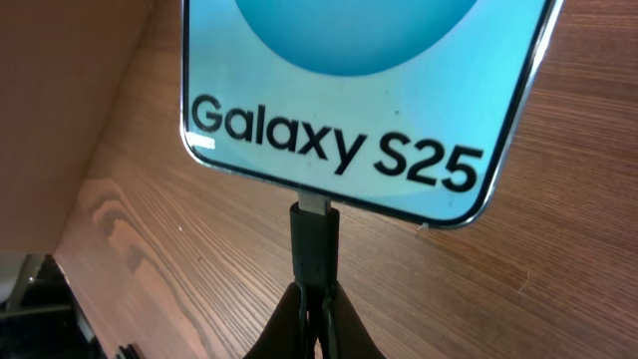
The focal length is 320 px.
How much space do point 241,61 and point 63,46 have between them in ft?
2.44

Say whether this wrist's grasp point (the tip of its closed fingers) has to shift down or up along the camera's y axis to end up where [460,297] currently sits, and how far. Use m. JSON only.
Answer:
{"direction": "down", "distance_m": 0.064}

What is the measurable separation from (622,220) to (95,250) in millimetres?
765

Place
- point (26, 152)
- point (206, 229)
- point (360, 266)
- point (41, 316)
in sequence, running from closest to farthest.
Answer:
1. point (360, 266)
2. point (206, 229)
3. point (26, 152)
4. point (41, 316)

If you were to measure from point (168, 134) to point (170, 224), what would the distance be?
0.530 ft

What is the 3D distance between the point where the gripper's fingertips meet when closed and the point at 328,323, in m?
0.03

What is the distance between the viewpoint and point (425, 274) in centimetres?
28.4

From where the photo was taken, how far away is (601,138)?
0.24m

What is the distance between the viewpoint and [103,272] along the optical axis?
1.937 feet

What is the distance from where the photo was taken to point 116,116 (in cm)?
69.1

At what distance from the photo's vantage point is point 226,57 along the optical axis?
6.6cm

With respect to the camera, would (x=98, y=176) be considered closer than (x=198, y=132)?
No

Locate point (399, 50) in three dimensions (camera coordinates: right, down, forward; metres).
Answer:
(0.014, -0.022, 0.055)

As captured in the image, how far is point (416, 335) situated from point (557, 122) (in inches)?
8.27

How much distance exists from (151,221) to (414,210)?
22.16 inches

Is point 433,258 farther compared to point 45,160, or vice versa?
point 45,160

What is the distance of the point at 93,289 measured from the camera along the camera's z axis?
0.60 metres

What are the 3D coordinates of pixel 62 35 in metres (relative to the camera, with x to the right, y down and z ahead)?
(-0.473, -0.267, 0.596)

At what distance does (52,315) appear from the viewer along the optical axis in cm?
183.4

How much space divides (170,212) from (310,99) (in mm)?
507

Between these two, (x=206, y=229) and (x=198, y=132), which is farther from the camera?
(x=206, y=229)

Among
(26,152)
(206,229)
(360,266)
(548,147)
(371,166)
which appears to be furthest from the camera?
(26,152)

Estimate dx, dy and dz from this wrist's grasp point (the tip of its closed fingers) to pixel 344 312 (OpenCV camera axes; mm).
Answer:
(6, -5, -23)

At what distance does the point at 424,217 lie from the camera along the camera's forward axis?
0.06 metres

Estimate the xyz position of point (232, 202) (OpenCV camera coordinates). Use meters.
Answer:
(-0.112, 0.033, 0.435)

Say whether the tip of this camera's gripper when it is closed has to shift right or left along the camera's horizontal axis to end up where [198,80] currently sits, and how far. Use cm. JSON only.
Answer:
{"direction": "left", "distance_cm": 2.5}

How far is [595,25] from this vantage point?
0.25 m
